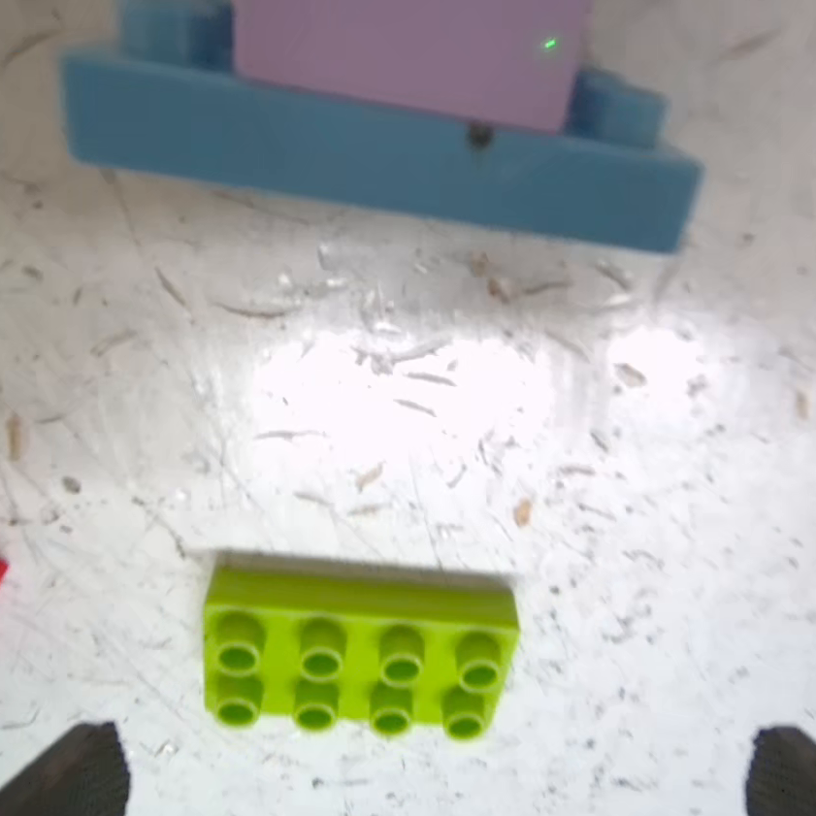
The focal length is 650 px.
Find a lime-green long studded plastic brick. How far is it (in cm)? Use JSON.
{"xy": [326, 646], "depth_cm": 12.5}
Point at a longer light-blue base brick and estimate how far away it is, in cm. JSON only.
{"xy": [164, 113], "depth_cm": 6.2}
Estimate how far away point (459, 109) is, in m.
0.063
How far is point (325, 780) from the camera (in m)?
0.169
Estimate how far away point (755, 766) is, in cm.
9.4
